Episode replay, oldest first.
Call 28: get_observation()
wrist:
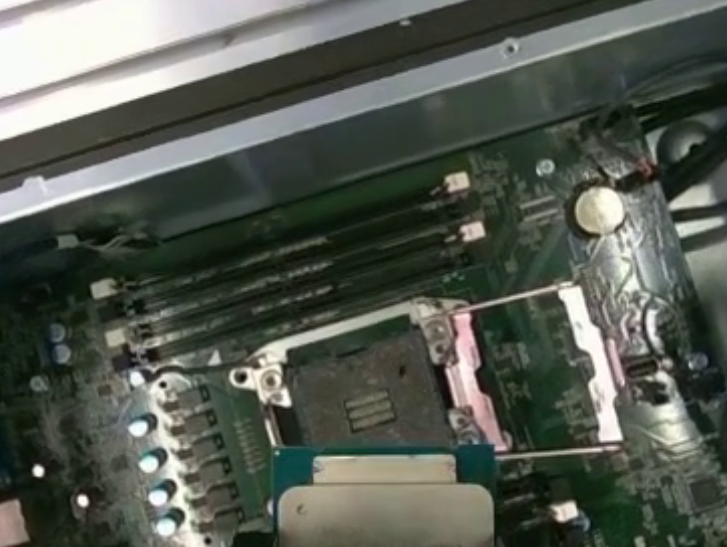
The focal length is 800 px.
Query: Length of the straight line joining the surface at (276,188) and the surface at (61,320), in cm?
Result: 10.8 cm
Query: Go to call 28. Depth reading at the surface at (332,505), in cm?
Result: 15.8 cm
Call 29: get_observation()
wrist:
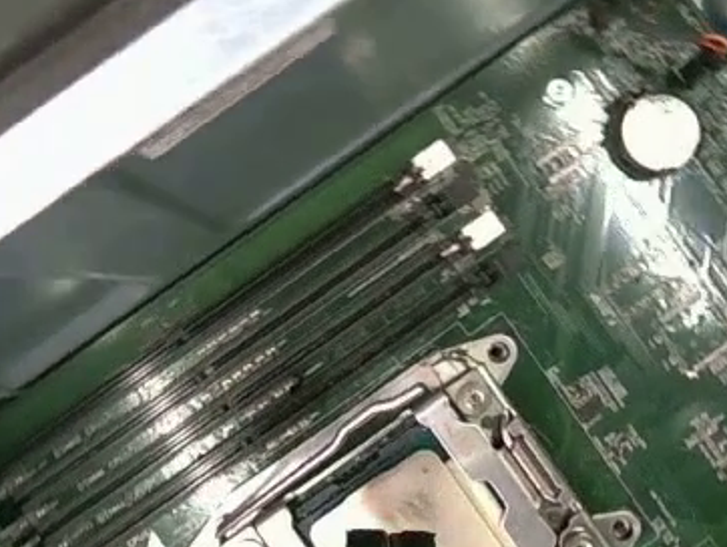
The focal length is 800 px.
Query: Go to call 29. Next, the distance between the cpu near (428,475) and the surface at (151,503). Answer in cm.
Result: 7.2 cm
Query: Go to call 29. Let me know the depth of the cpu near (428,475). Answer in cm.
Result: 20.0 cm
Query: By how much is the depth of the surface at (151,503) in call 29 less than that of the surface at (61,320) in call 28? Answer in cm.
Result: 12.3 cm
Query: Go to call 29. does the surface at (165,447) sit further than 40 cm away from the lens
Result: no
